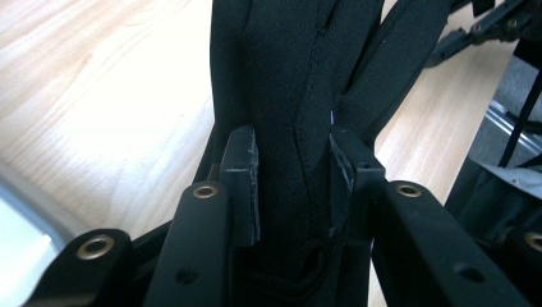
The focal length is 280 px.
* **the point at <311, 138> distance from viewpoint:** 0.093 m
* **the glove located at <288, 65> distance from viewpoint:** 0.093 m
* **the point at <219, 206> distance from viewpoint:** 0.068 m
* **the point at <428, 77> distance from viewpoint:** 0.319 m
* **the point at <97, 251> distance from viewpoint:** 0.058 m
